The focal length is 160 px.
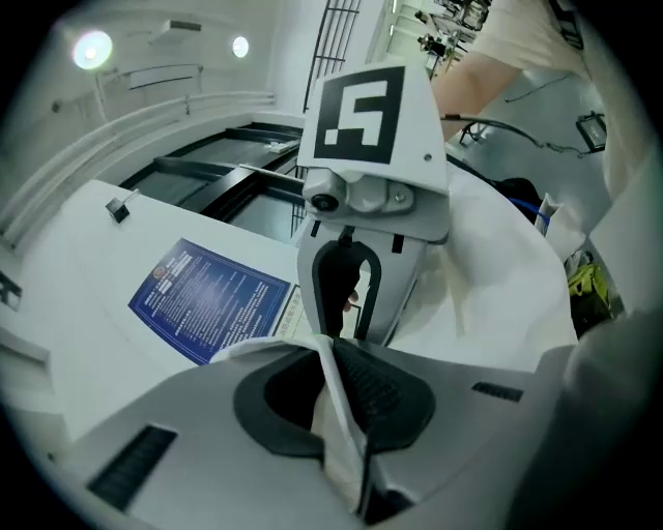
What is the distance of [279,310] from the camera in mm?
396

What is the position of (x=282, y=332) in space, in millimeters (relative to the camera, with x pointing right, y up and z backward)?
(-119, -181, -364)

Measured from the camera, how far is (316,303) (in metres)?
0.140

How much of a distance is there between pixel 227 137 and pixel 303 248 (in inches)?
162.40

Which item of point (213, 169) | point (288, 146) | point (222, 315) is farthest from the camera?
point (288, 146)

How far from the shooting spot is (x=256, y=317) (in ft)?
1.214

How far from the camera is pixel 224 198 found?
104.1 centimetres

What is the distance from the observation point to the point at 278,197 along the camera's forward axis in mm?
1415

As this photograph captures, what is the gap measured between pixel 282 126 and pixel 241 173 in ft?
9.785

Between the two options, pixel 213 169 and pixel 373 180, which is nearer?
pixel 373 180

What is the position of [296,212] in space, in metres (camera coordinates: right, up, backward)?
(-0.288, 0.419, -1.320)

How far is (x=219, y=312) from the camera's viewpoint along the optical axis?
1.147 feet

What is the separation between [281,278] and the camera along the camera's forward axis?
45.2 cm

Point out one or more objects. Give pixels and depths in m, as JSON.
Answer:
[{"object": "blue poster", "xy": [206, 301], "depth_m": 0.354}]

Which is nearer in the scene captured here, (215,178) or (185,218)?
(185,218)

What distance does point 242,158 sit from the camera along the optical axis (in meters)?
1.820

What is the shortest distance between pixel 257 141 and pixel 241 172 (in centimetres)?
208.9

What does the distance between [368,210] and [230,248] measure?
513 mm
